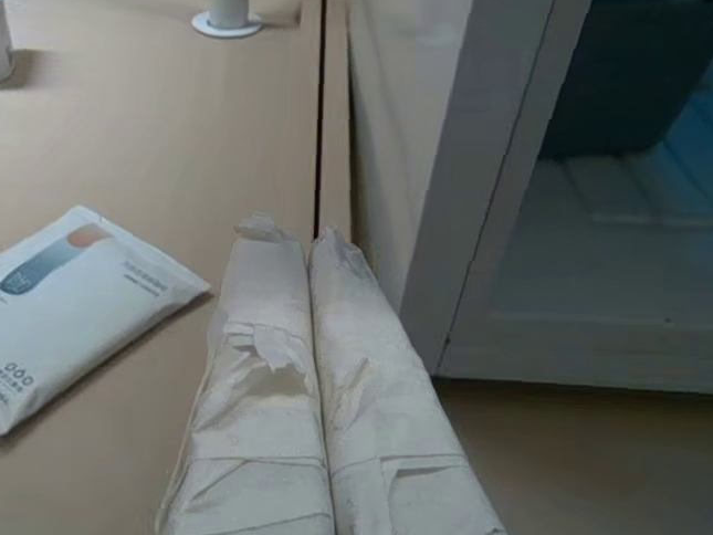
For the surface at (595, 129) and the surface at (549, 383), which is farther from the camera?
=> The surface at (595, 129).
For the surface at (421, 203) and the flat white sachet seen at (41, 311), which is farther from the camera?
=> The flat white sachet seen at (41, 311).
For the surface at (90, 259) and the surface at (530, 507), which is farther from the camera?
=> The surface at (90, 259).
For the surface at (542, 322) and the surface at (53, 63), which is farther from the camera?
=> The surface at (53, 63).
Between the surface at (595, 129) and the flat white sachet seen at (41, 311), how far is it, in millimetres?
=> 269 mm.
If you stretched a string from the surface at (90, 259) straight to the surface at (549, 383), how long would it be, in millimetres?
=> 219 mm.
